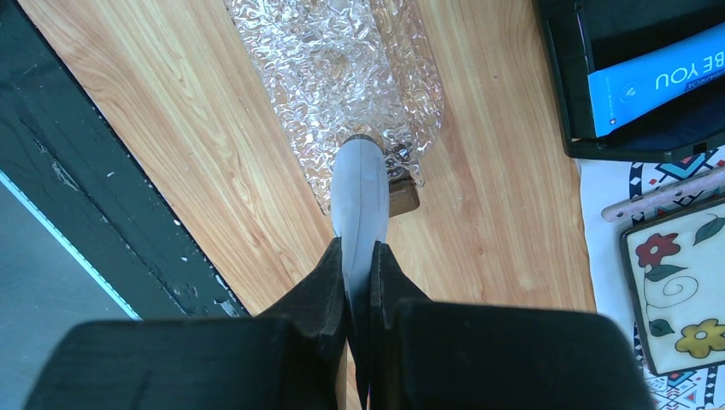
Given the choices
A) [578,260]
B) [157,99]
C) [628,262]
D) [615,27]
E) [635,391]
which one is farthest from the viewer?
[578,260]

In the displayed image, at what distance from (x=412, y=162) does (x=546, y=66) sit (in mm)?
134

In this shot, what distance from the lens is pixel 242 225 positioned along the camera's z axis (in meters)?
0.357

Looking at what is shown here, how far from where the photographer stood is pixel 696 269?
1.121 feet

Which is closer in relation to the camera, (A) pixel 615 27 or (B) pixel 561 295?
(A) pixel 615 27

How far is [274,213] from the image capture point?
0.349 m

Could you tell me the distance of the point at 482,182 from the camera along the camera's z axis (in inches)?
12.77

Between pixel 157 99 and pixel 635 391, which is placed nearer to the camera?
pixel 635 391

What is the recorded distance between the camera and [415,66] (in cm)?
27.9

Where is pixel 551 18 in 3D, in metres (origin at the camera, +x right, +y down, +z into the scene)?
(0.122, -0.117, 0.230)

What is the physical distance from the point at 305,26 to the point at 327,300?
17.5 centimetres

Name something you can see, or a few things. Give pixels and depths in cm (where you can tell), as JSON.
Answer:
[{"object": "blue toothpaste box", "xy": [658, 81], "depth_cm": 23.5}, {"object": "pale grey-white toothpaste tube", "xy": [359, 189], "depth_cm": 16.6}, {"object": "clear textured tray", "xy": [333, 69]}]

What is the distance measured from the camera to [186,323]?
0.034 m

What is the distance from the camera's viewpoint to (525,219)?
0.340 metres

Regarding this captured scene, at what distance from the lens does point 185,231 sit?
36.3 cm

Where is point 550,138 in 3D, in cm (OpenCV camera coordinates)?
(15.9, -5.3, 30.3)

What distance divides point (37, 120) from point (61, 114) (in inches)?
0.87

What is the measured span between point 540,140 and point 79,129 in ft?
1.291
